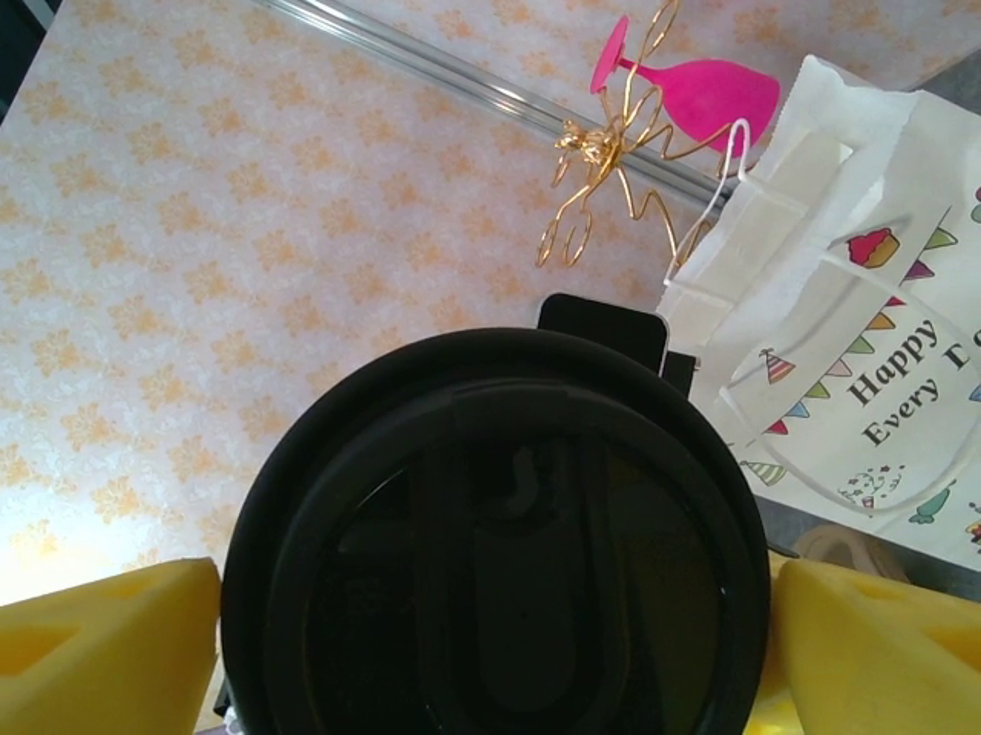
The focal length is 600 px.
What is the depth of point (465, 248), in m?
0.85
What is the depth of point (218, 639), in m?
0.09
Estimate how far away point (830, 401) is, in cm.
31.1
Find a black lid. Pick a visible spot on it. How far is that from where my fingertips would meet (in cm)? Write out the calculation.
Where the fingertips would meet: pixel (499, 587), depth ≈ 9.3 cm
Black lid: pixel (492, 550), depth ≈ 8.6 cm
Forward = object depth - fingertip depth = 8.6 - 9.3 = -0.7 cm
Right of the fingertips ≈ -0.1 cm
Down from the fingertips ≈ -0.8 cm
Total distance = √(forward² + right² + down²) = √((-0.7)² + (-0.1)² + (-0.8)²) = 1.1 cm
